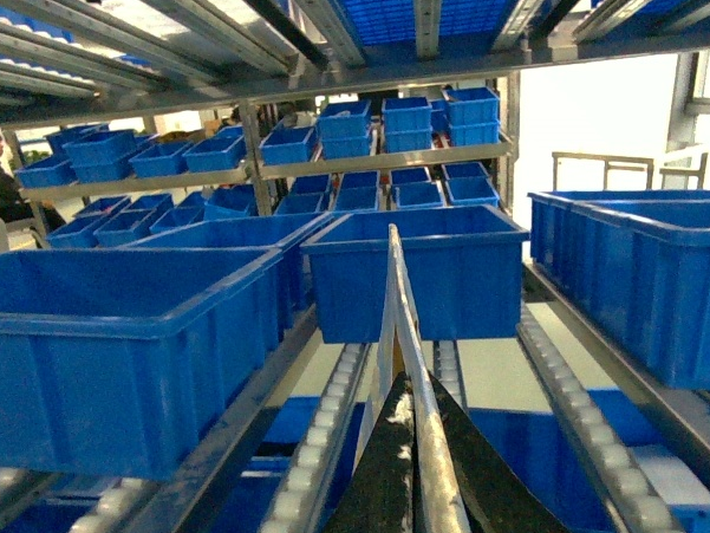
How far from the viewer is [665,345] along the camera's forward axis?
48.4 cm

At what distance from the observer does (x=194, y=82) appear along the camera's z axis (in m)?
1.01

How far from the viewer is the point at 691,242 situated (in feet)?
1.44

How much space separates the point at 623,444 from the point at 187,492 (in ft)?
1.36

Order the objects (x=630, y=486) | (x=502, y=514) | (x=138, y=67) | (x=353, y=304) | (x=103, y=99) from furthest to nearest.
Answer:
1. (x=103, y=99)
2. (x=138, y=67)
3. (x=353, y=304)
4. (x=630, y=486)
5. (x=502, y=514)

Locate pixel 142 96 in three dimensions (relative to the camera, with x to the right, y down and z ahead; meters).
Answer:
(-0.462, -0.372, 1.060)

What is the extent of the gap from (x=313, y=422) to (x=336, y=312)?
0.24 metres

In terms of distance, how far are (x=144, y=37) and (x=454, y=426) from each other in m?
0.81

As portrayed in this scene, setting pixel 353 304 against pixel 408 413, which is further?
pixel 353 304

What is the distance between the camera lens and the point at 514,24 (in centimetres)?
75.8

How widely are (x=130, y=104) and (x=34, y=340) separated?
79.6cm

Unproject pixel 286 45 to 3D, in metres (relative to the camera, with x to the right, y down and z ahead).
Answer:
(-0.118, -0.387, 0.845)

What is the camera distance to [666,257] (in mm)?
464

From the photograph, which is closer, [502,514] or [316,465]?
[502,514]

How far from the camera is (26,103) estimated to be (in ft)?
3.45

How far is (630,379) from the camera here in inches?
20.84

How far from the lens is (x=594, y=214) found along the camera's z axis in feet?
2.19

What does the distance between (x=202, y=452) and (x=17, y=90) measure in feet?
3.07

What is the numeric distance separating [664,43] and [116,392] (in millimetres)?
1059

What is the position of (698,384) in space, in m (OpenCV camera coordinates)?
(0.365, 0.126, 0.483)

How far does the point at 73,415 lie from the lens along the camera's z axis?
44.2 centimetres

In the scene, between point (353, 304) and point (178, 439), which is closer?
point (178, 439)

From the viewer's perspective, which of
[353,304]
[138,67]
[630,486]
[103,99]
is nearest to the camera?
[630,486]
